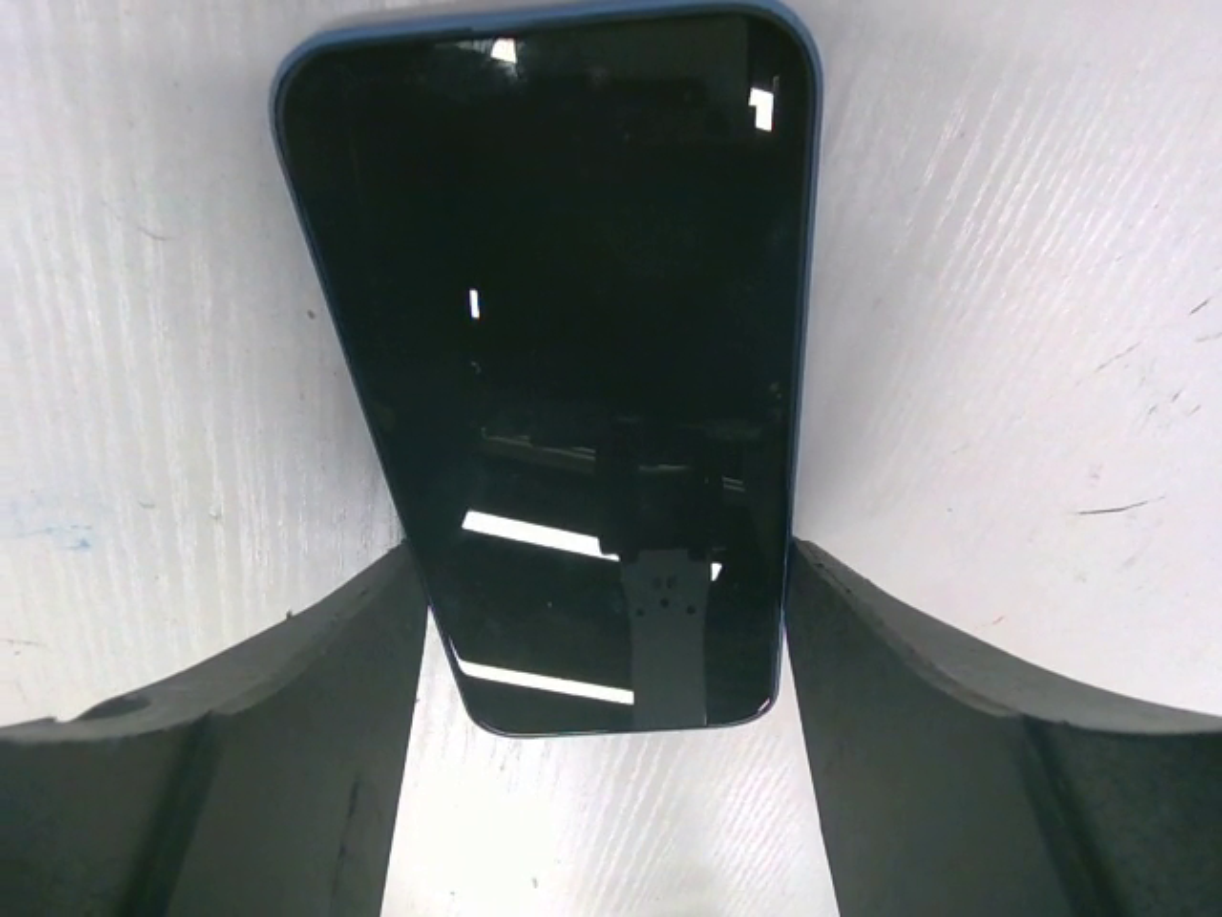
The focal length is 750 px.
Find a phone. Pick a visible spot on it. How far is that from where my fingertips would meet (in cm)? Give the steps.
Where the fingertips would meet: pixel (606, 557), depth ≈ 14.9 cm
Phone: pixel (554, 287), depth ≈ 10.8 cm
Ahead = object depth - fingertip depth = 10.8 - 14.9 = -4.1 cm
Right of the fingertips ≈ -0.7 cm
Down from the fingertips ≈ -4.4 cm
Total distance = √(ahead² + right² + down²) = √((-4.1)² + (-0.7)² + (-4.4)²) = 6.1 cm
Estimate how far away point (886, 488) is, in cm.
14.8
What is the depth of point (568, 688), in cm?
16.0
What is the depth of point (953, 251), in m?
0.118
